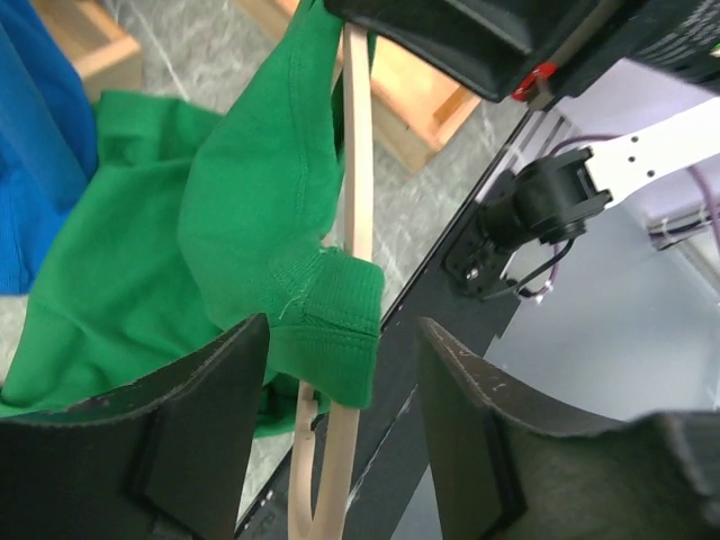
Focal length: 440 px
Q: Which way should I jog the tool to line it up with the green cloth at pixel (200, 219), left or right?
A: Left
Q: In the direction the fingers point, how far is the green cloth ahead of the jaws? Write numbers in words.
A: Eight centimetres
